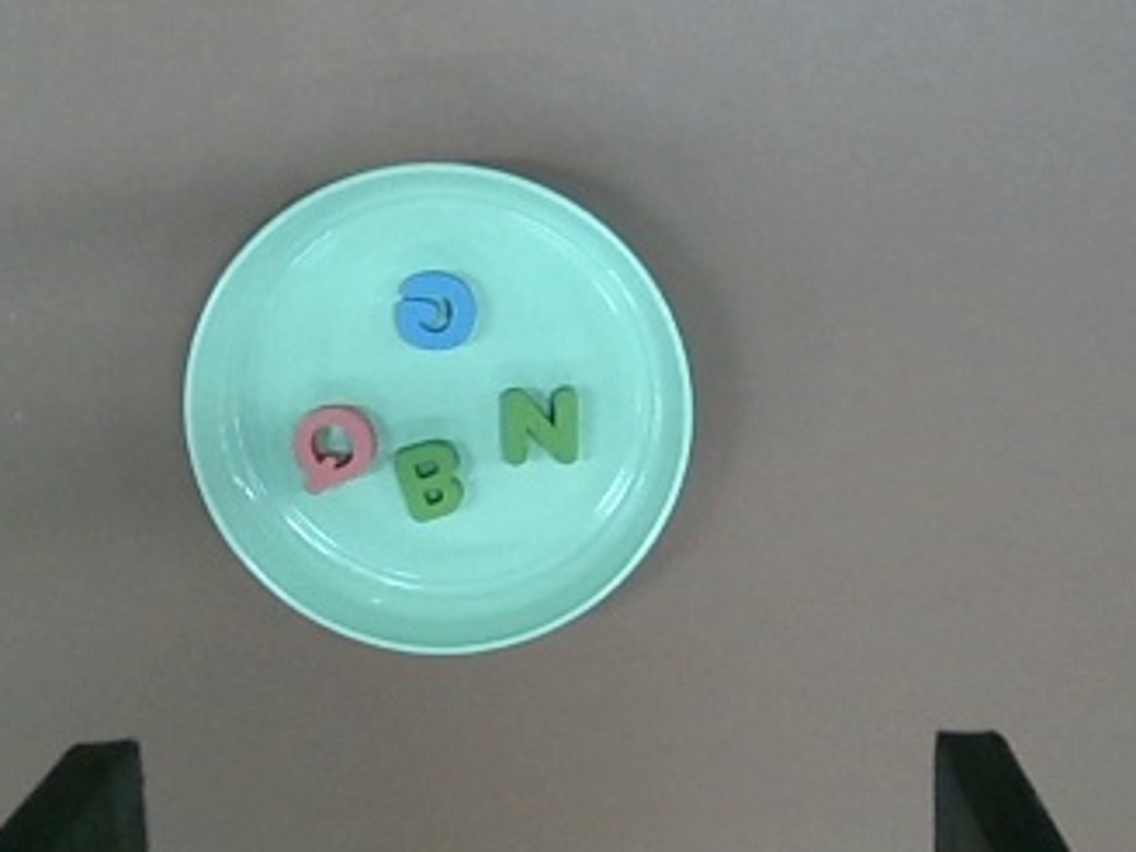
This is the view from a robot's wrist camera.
Operator: I'm about to grab the plate @ (438, 403). How wide is it?
A) 37cm
B) 132cm
C) 20cm
D) 70cm
Robot: C
